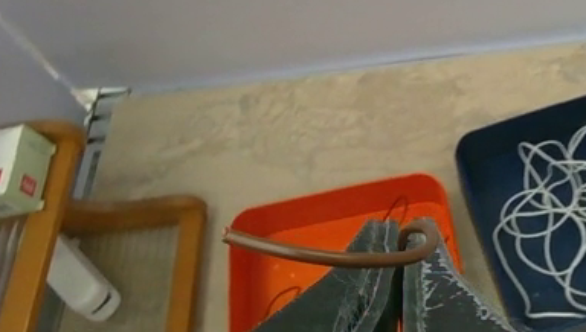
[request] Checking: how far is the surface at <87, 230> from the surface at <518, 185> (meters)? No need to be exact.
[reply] 0.40 meters
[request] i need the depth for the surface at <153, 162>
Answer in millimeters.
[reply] 710 millimeters
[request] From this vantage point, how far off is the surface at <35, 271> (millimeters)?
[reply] 483 millimeters
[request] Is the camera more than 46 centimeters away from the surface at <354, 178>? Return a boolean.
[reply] True
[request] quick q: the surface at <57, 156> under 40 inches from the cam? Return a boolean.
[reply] True
